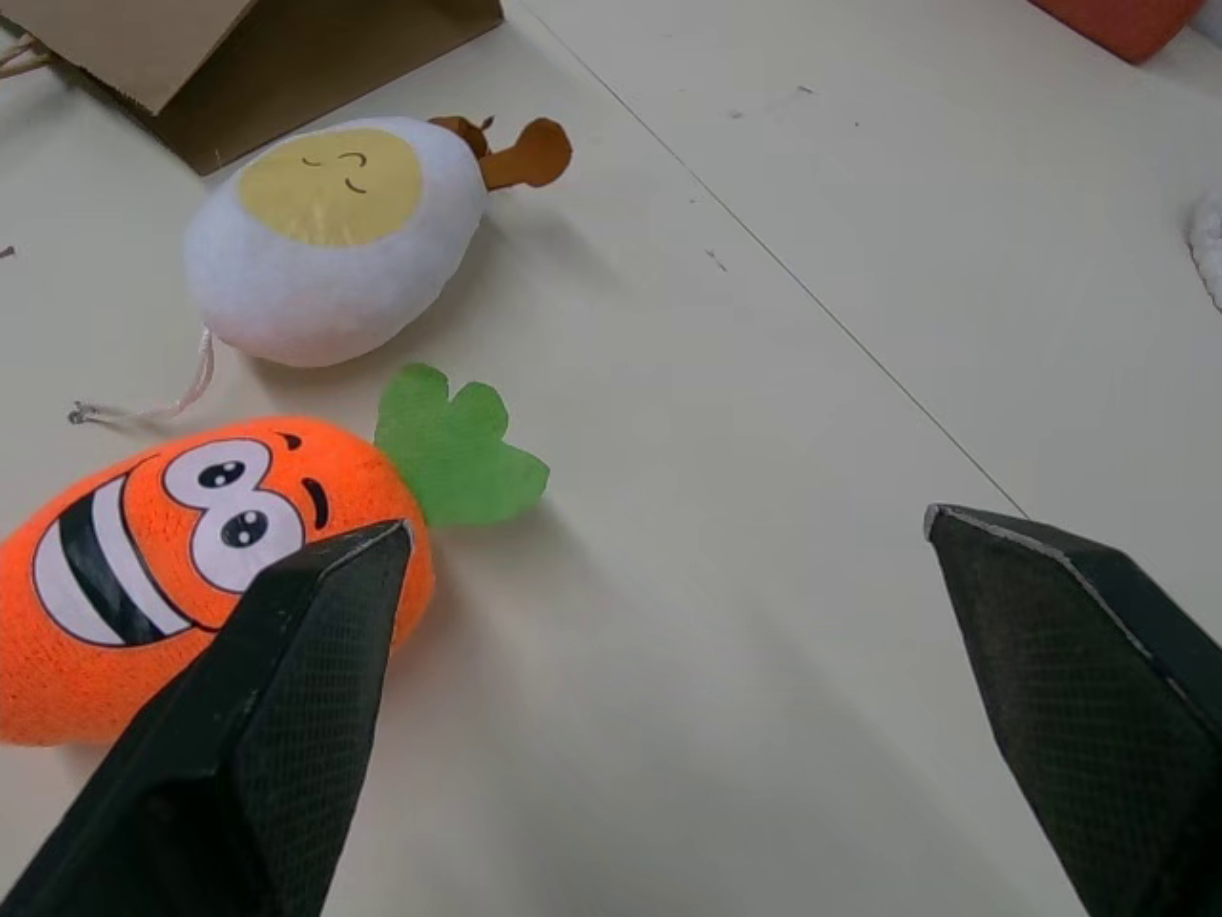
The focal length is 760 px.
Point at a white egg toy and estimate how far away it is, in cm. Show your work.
Location: (325, 247)
Endpoints: (225, 180), (385, 342)
Span in the image = sqrt((385 - 225)**2 + (342 - 180)**2) = 228 px
Physical span ~ 6.2 cm
Depth = focal length * physical span / span in the image = 760 * 6.2 / 228 = 20.7 cm
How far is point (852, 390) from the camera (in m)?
0.254
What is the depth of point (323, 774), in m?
0.071
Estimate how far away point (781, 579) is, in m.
0.213
